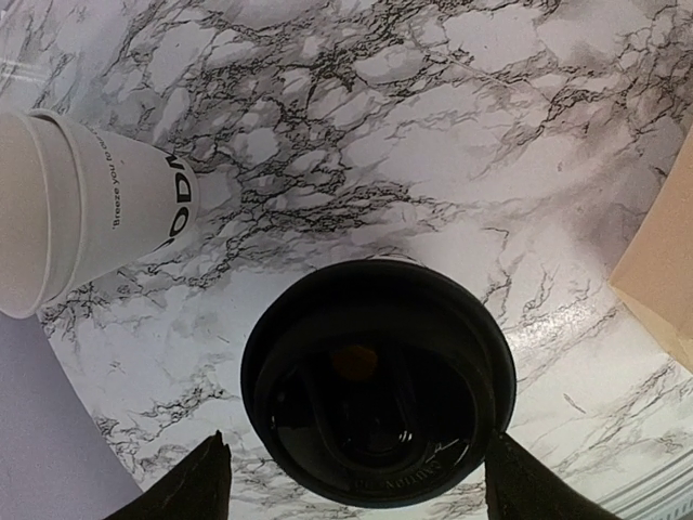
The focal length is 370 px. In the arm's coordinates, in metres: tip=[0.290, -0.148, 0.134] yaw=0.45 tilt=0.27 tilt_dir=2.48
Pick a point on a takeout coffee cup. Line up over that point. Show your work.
Takeout coffee cup: at (94, 199)
Spot straight below the gripper: (359, 446)
Gap right in the image: about -0.105 m
Gap up in the image: about 0.075 m
Image right, in the arm's axes = (cos(yaw), sin(yaw)) = (cos(0.45), sin(0.45)) = (0.900, 0.435)
Image up, in the arm's axes = (-sin(yaw), cos(yaw)) = (-0.435, 0.900)
Move = gap right * image right + gap up * image up = -0.105 * (0.900, 0.435) + 0.075 * (-0.435, 0.900) = (-0.127, 0.022) m
New position = tip + move = (0.290, -0.148) + (-0.127, 0.022) = (0.163, -0.126) m
Length of the move = sqrt((-0.127)^2 + 0.022^2) = 0.129 m
Lined up to begin with (within 0.02 m)? 0.129 >= 0.02, so no
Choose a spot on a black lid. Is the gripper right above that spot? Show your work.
Black lid: at (379, 371)
Spot straight below the gripper: (359, 446)
Gap right in the image: about 0.005 m
Gap up in the image: about 0.025 m
Image right, in the arm's axes = (cos(yaw), sin(yaw)) = (cos(0.45), sin(0.45)) = (0.900, 0.435)
Image up, in the arm's axes = (-sin(yaw), cos(yaw)) = (-0.435, 0.900)
Move = gap right * image right + gap up * image up = 0.005 * (0.900, 0.435) + 0.025 * (-0.435, 0.900) = (-0.006, 0.025) m
New position = tip + move = (0.290, -0.148) + (-0.006, 0.025) = (0.284, -0.123) m
Length of the move = sqrt((-0.006)^2 + 0.025^2) = 0.026 m
Lined up (within 0.02 m)? 0.026 >= 0.02, so no
